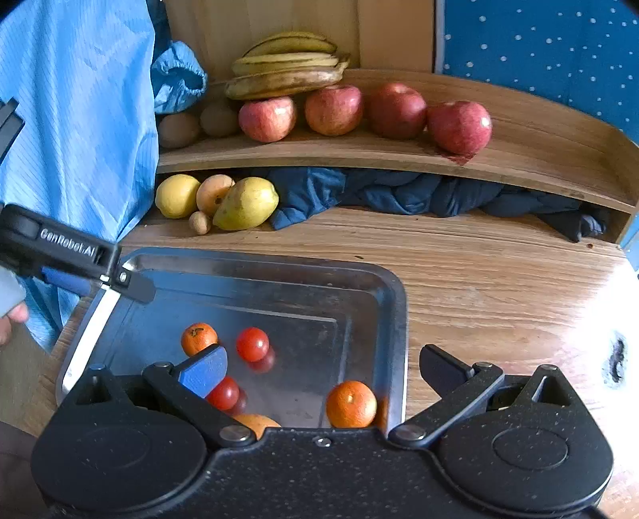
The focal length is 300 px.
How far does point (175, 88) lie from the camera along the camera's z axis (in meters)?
0.29

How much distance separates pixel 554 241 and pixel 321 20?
14.97 inches

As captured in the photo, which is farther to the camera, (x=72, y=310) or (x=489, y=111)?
(x=489, y=111)

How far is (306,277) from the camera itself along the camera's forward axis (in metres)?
0.26

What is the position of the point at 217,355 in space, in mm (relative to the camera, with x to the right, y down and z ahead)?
(-43, 32, 112)

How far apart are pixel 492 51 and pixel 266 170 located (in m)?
0.31

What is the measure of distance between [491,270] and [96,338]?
1.294 feet

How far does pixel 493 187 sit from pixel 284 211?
0.23 metres

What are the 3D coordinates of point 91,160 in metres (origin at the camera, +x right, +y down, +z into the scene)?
(-0.281, -0.141, 0.258)

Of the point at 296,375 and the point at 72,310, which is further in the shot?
the point at 72,310

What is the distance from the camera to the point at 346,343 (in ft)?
0.73

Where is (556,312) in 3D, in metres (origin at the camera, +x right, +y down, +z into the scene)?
(0.217, 0.034, 0.215)

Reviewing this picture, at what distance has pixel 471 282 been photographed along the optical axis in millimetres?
249

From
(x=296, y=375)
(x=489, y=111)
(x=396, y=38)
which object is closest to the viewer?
(x=296, y=375)

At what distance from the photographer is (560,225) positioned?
27.6 cm

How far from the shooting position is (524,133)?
287mm

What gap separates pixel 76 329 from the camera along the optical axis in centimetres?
24.1

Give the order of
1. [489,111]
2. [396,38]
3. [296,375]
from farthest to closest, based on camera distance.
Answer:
1. [489,111]
2. [396,38]
3. [296,375]

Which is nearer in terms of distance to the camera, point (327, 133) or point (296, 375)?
point (296, 375)

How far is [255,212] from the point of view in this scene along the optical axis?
0.29m

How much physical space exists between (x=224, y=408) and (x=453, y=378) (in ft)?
0.51

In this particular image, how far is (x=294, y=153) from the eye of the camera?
29.0 centimetres

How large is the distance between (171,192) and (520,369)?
39.5 centimetres
